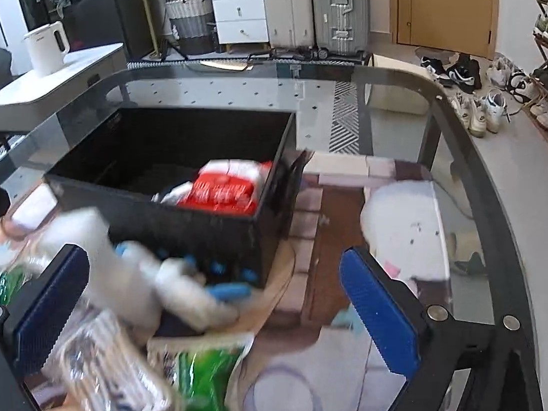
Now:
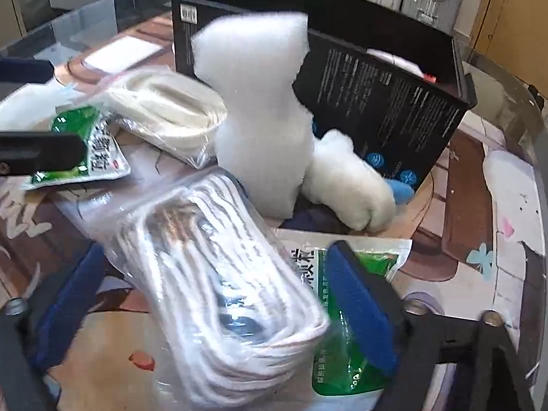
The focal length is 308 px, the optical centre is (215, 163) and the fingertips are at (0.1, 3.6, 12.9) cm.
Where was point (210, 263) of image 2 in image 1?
[103, 373]
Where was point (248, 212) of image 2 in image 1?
[121, 336]
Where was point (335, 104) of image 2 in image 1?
[167, 237]
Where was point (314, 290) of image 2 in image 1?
[173, 381]
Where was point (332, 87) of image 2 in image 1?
[160, 228]
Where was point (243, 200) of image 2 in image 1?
[114, 327]
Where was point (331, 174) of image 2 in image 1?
[168, 296]
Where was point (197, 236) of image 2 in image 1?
[95, 357]
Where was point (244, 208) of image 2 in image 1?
[119, 334]
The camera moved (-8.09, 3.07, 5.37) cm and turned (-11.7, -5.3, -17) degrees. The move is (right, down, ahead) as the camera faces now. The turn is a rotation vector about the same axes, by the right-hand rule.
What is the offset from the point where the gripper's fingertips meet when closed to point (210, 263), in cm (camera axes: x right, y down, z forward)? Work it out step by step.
Same point in image 1: (103, 373)
Lens distortion: too large to triangulate
Estimated depth ≈ 10.7 cm
Right of the camera = (x − centre x) × depth ÷ focal length = (210 − 215) × 10.7 ÷ 308 = -0.2 cm
Down from the camera = (y − centre y) × depth ÷ focal length = (263 − 163) × 10.7 ÷ 308 = 3.5 cm
From the fingertips = (right, down, depth) − fingertips = (-0.2, 3.5, 10.7) − (0.1, 3.6, 12.9) = (-0.3, -0.1, -2.2) cm
Between the fingers? yes
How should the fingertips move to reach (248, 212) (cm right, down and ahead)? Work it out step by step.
Same point in image 1: (121, 336)
Lens distortion: too large to triangulate
Estimated depth ≈ 12.3 cm
Right of the camera = (x − centre x) × depth ÷ focal length = (248 − 215) × 12.3 ÷ 308 = 1.3 cm
Down from the camera = (y − centre y) × depth ÷ focal length = (212 − 163) × 12.3 ÷ 308 = 2.0 cm
From the fingertips = (right, down, depth) − fingertips = (1.3, 2.0, 12.3) − (0.1, 3.6, 12.9) = (1.2, -1.6, -0.6) cm
Between the fingers? maybe
